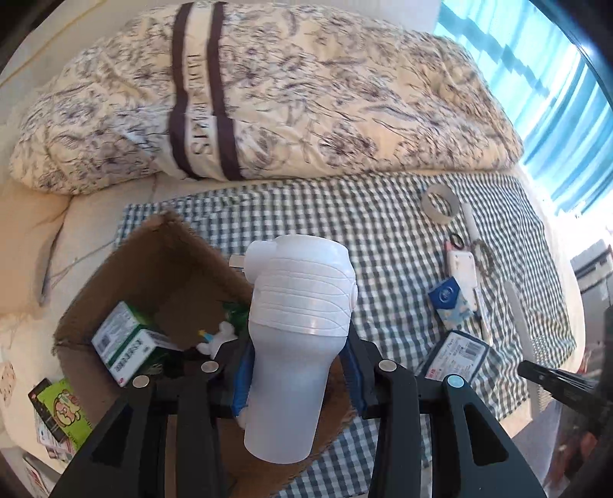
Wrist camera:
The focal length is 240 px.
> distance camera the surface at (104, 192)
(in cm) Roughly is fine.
41 centimetres
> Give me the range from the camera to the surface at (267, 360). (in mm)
89 millimetres
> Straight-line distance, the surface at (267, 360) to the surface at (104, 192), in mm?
604 millimetres
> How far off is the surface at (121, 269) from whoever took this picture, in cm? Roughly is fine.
20 centimetres
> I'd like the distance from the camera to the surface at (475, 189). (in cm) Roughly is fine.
43 centimetres
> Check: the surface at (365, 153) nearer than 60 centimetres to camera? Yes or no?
yes
